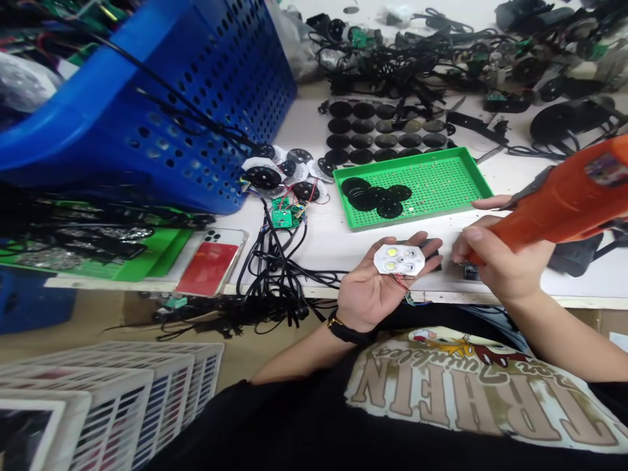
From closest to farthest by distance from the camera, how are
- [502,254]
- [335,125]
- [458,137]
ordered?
[502,254] → [458,137] → [335,125]

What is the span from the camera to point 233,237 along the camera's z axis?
43.4 centimetres

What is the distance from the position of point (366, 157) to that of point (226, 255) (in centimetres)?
37.0

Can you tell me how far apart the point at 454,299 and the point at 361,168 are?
0.34m

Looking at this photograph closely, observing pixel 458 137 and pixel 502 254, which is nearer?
pixel 502 254

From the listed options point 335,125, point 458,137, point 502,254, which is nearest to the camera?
point 502,254

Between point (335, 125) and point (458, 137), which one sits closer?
point (458, 137)

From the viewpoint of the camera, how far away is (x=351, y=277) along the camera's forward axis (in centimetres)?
24.9

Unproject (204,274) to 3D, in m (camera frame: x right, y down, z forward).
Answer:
(-0.187, 0.096, 0.473)

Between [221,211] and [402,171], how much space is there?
0.34m

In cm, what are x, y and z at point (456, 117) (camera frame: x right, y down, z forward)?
(27.6, -31.3, 35.7)

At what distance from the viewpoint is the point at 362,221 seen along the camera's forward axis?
14.00 inches

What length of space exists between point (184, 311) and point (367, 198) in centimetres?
73.4

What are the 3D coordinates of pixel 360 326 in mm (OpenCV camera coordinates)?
(55, 145, 248)

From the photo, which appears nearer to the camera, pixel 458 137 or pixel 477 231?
pixel 477 231

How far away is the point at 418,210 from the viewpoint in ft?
1.07

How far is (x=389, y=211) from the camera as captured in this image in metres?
0.34

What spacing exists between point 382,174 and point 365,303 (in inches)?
11.62

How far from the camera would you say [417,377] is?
0.552 feet

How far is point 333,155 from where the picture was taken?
43.5 centimetres

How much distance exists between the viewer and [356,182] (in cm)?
38.7

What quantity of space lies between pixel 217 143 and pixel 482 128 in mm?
459

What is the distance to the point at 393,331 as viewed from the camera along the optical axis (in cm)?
28.5
